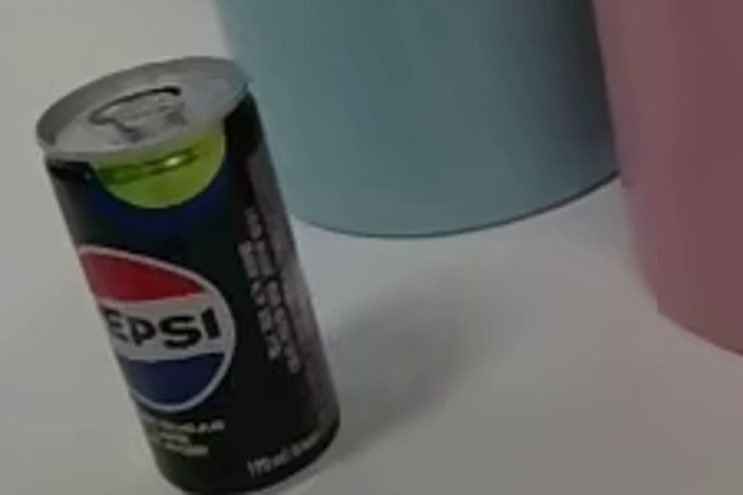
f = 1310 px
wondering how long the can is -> around 10.9 centimetres
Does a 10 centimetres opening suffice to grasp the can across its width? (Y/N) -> Y
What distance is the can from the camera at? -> Estimated at 29.2 centimetres.
